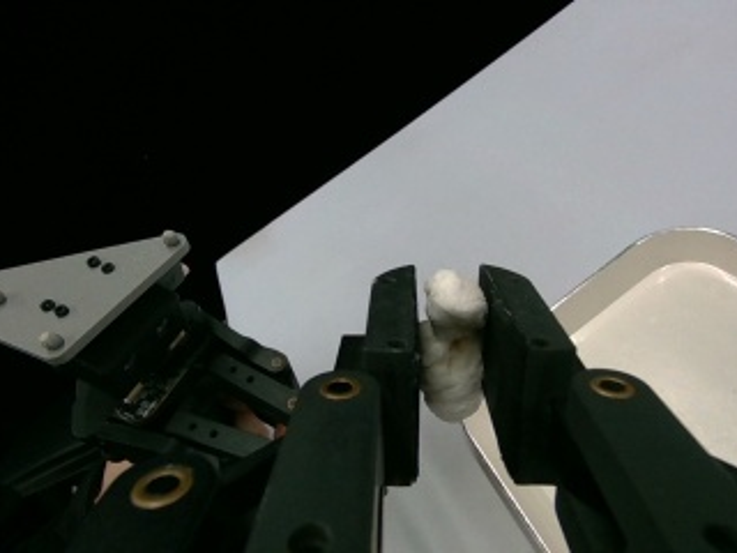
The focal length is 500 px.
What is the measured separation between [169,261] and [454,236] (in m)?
0.214

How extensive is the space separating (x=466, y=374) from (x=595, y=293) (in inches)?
7.14

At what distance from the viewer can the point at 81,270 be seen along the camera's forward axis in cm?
19.1

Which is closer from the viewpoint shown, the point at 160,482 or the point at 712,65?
the point at 160,482

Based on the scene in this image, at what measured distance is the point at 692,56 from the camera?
346 millimetres

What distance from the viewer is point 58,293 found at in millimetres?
186

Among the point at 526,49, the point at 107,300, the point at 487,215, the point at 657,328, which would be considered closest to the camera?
the point at 107,300

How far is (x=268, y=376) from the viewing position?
220mm

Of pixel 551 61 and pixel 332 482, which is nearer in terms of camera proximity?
pixel 332 482

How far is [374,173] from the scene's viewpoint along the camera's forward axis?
1.620 feet

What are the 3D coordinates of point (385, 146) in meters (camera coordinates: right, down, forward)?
(0.019, -0.135, 0.520)

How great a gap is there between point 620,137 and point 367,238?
0.205 meters

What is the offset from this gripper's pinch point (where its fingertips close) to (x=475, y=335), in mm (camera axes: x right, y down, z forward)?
(3, 4, -20)

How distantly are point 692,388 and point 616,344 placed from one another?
0.127ft

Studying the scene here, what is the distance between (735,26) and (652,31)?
2.64 inches

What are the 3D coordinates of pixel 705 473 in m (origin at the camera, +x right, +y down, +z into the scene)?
(0.036, 0.021, 0.050)

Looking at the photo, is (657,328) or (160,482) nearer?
(160,482)

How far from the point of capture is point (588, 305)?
24.3cm

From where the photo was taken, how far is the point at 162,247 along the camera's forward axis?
0.639ft

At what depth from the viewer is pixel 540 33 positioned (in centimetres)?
51.4

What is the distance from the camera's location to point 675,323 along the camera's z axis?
0.717 feet

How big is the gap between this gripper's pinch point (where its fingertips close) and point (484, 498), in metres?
0.145

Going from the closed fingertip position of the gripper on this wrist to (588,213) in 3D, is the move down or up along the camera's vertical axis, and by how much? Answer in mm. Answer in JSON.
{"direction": "up", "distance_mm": 45}

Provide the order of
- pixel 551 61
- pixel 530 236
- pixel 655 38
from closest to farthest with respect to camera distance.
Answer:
pixel 530 236, pixel 655 38, pixel 551 61

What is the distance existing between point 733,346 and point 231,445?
0.209 m

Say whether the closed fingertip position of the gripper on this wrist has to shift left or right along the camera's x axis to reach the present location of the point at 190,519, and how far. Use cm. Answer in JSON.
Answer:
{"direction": "left", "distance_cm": 3.6}

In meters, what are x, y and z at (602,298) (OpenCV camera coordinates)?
(0.118, 0.011, 0.243)
